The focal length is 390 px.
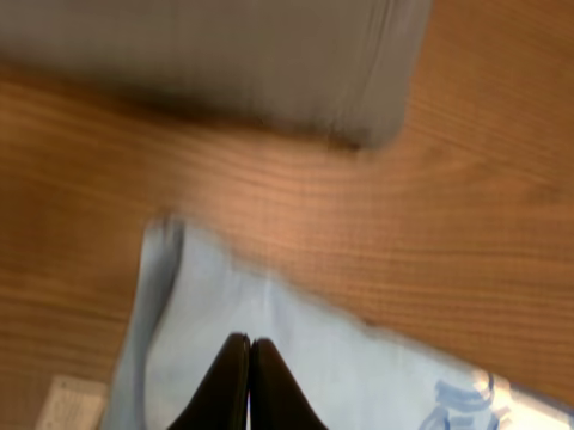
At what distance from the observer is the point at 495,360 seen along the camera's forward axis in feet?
0.774

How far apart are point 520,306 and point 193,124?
216 mm

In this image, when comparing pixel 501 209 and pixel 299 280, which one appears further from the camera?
pixel 501 209

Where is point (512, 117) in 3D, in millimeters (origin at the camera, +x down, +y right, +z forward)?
(-58, 134, 242)

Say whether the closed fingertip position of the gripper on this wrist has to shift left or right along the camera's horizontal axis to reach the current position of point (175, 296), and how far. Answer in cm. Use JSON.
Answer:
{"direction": "left", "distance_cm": 4.4}

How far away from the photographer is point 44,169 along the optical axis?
0.166 meters

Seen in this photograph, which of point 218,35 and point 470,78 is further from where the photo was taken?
point 470,78

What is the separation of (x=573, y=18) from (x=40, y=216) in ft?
1.075

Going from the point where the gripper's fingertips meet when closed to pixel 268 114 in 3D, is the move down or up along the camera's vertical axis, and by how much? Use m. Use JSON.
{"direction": "up", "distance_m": 0.071}

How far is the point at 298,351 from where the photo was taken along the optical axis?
195mm

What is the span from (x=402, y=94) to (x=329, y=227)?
2.86 inches

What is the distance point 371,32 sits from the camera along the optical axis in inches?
6.20

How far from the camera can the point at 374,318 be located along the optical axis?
0.213m

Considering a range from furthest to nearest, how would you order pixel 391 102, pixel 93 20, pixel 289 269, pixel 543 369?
pixel 543 369
pixel 289 269
pixel 391 102
pixel 93 20

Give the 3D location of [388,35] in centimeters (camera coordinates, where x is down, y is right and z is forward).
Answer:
(-7.4, 4.1, 16.3)

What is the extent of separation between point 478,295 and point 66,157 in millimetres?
232

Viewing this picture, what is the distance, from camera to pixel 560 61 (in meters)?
0.254

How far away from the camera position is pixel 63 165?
6.61 inches

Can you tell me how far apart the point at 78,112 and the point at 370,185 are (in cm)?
15.0

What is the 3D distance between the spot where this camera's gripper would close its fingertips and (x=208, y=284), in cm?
9.5

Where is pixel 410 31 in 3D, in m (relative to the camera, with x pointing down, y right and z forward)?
(-0.078, 0.052, 0.170)

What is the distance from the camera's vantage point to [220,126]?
19.0 cm

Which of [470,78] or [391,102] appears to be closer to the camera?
[391,102]

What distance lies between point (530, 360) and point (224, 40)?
24.9 centimetres

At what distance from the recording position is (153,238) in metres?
0.179

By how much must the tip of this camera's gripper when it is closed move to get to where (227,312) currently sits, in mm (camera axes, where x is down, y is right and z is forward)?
(13, -19, 92)

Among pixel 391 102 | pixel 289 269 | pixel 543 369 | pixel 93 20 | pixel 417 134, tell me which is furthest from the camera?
pixel 543 369
